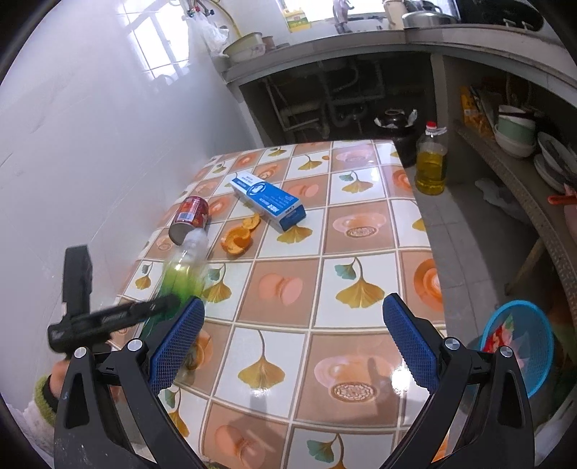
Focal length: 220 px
Need depth of the spot at (382, 184) from the camera. Answer: About 34.1 centimeters
Find the distance between the spot at (412, 347) and the camera. Answer: About 7.2 centimeters
Am I right that the spot at (425, 106) is closer to the camera than the spot at (316, 200), or not? Reply YES or NO. Answer: NO
From this vantage point, how far off is the spot at (216, 73)? Answer: About 81.3 centimeters
Give me the depth of the spot at (117, 338). Answer: About 27.4 centimeters
Need depth of the spot at (350, 136) from the camera. Answer: About 135.8 centimeters
Based on this photo, what's the distance between the spot at (412, 347) and the spot at (316, 200)? Answer: About 31.6 centimeters
what is distance between the spot at (117, 338) and the spot at (350, 136) Answer: About 155.5 centimeters
